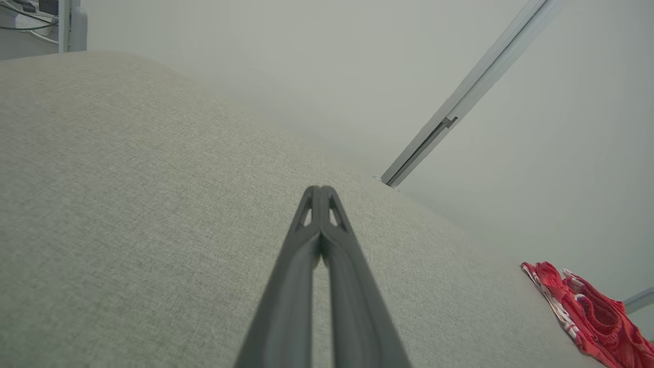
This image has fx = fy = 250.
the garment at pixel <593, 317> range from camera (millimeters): 408
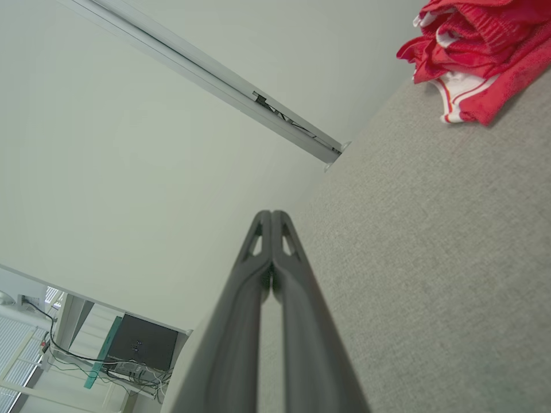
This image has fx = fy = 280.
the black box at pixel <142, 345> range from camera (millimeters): 2012
